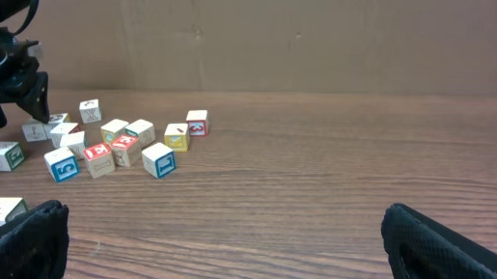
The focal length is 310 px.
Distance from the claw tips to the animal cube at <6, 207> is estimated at 0.340 meters.
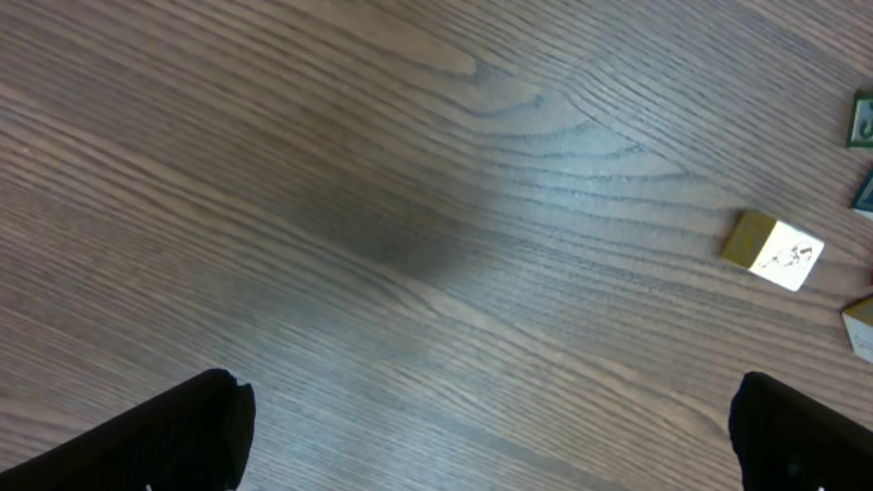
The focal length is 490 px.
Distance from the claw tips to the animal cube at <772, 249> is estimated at 0.222 meters.
